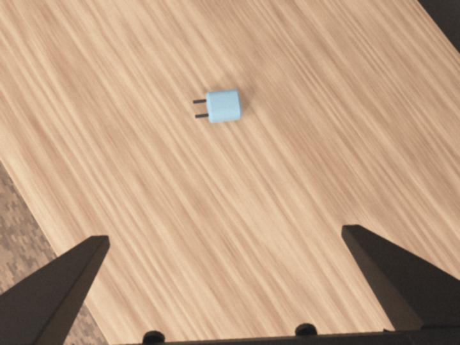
Say whether the arm needs to shift left or right to align with pixel <326, 289>.
Answer:
right
Relative to the gripper, how far over to the left or right is pixel <70, 20>? A rough figure will do.
Answer:
Best guess: 0.19 m to the left.
Give the horizontal offset in the image from the fingertips to pixel <51, 117>. A rough figure will do.
Answer:
Should be 0.21 m to the left.
